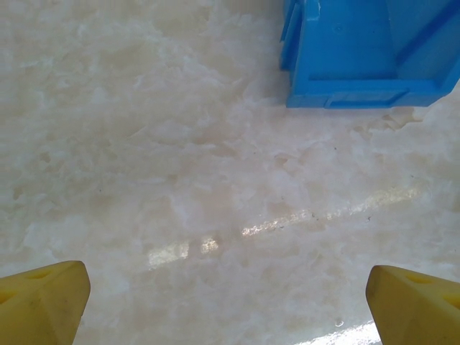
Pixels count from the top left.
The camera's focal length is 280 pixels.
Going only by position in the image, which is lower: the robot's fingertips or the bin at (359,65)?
The robot's fingertips
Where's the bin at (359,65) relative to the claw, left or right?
right
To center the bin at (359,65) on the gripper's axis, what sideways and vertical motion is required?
157 mm right, 43 mm up
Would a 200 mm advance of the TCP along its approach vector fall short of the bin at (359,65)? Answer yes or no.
Yes
